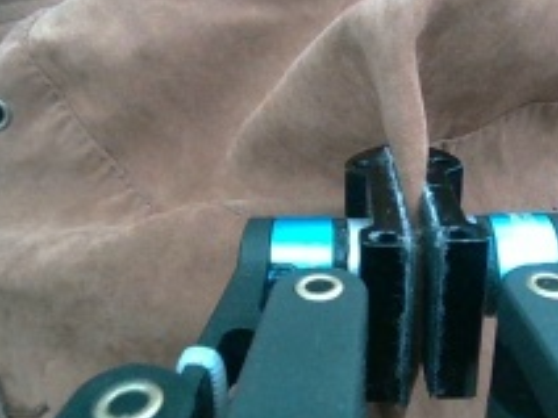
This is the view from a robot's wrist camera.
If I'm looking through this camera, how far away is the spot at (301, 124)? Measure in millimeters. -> About 145 mm.
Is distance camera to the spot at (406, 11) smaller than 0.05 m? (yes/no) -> No.
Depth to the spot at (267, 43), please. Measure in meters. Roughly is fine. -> About 0.18 m.
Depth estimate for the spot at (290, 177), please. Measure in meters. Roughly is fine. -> About 0.16 m.
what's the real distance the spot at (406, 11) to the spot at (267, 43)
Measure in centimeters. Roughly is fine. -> About 8 cm.
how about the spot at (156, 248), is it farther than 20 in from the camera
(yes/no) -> No.
